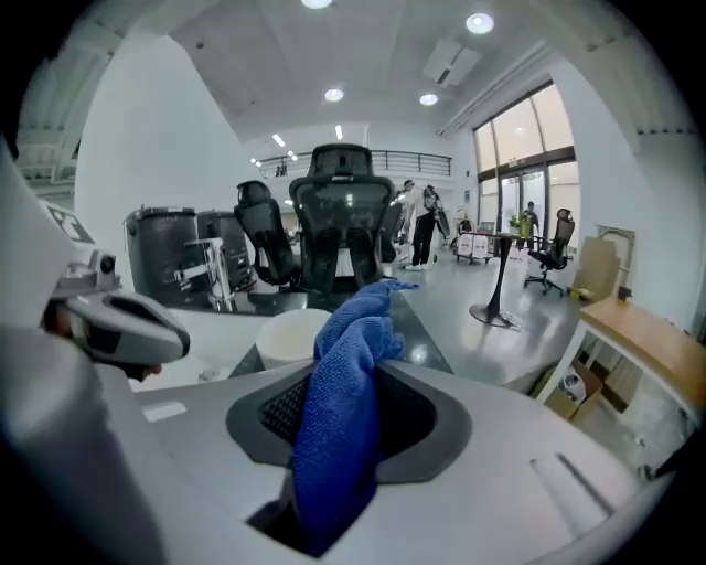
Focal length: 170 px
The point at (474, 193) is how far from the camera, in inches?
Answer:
159.6
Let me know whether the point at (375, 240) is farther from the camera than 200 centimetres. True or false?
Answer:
False
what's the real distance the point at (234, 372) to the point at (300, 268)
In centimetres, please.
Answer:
121.6
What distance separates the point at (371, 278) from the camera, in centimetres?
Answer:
98.9
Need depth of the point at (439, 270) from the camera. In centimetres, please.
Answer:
276.4
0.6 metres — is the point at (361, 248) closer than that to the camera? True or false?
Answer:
False
